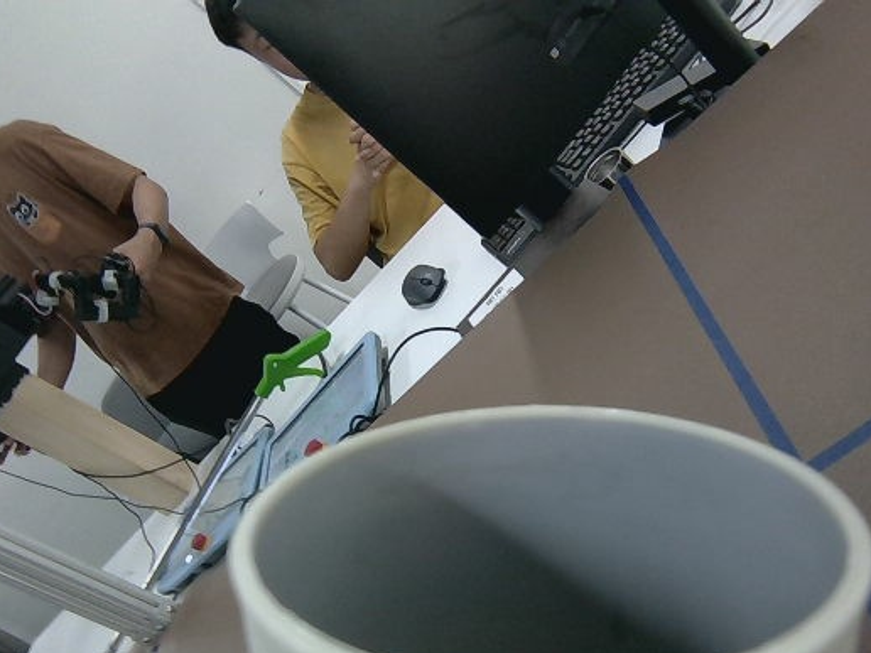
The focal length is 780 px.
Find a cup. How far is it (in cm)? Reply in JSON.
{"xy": [535, 606], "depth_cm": 15.1}
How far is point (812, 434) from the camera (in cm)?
41.5
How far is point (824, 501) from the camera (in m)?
0.125
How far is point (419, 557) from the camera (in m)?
0.143
